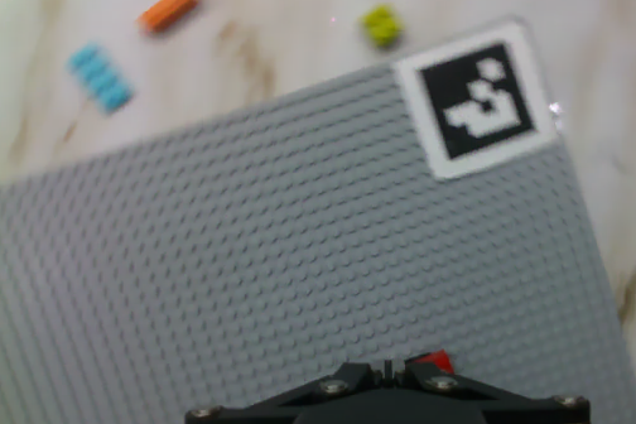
<question>Could you tell me whether the light blue brick at x=99, y=77 would fit into a gap 0.05 metres wide?
(A) No (B) Yes</question>
<answer>(B) Yes</answer>
<question>How distant is the orange brick at x=168, y=10 from the light blue brick at x=99, y=77?
(A) 0.03 metres (B) 0.05 metres (C) 0.01 metres</question>
<answer>(B) 0.05 metres</answer>
<question>In the real world, how long is the light blue brick at x=99, y=77?
(A) 0.03 metres (B) 0.02 metres</question>
<answer>(A) 0.03 metres</answer>
<question>Tell me the distance between the camera and the orange brick at x=168, y=10.
(A) 0.28 metres (B) 0.13 metres (C) 0.58 metres</question>
<answer>(A) 0.28 metres</answer>
